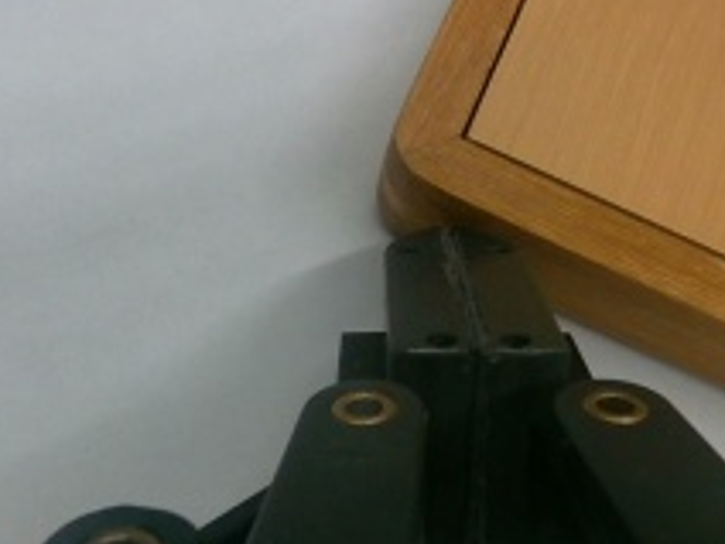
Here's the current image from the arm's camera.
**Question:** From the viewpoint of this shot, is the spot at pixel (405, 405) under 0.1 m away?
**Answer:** yes

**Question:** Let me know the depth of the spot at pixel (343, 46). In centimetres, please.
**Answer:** 12.6 cm

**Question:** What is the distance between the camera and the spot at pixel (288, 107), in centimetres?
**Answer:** 12.1 cm

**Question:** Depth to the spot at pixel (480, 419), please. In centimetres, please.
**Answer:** 7.7 cm

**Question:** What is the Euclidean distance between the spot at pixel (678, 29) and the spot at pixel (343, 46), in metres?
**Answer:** 0.052 m

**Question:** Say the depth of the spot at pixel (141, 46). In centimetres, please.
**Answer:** 12.1 cm

